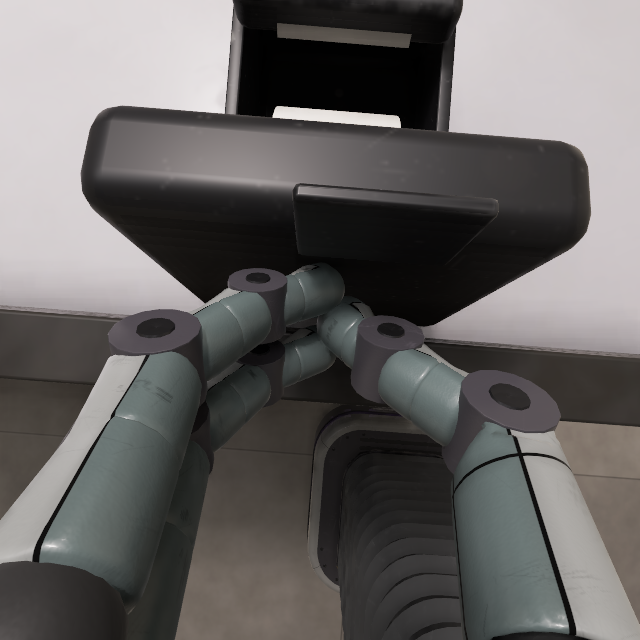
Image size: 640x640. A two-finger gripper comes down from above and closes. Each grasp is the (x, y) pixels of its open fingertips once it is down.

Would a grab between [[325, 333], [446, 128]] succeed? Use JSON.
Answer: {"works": true}

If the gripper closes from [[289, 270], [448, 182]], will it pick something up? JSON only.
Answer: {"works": false, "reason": "slips"}

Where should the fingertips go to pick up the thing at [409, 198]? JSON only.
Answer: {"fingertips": [[381, 279], [385, 170]]}

